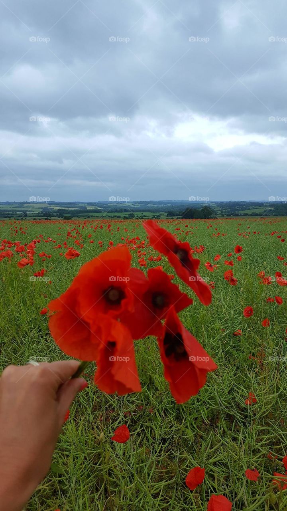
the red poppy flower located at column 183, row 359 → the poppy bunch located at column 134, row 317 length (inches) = 2.4
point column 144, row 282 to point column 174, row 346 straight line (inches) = 2.4
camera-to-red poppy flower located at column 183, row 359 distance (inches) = 10.2
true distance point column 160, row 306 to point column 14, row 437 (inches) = 5.8
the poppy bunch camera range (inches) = 9.5
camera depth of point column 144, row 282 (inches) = 10.1
